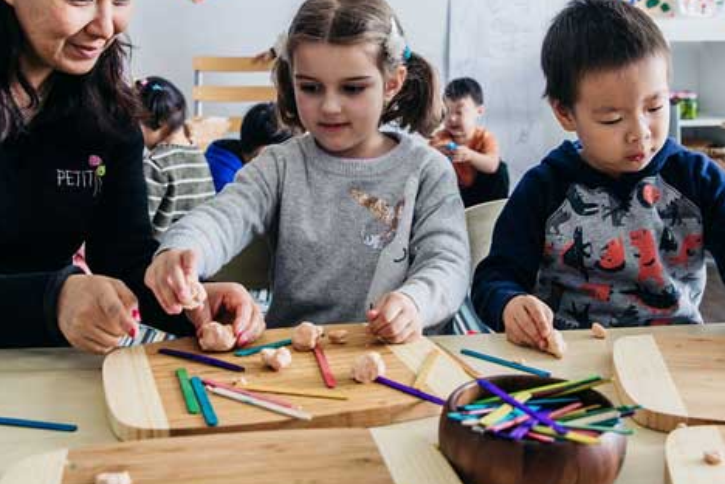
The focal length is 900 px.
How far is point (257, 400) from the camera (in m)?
0.761
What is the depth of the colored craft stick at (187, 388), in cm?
78.6
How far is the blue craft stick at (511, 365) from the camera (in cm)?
89.1
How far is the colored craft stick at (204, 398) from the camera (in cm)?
75.9
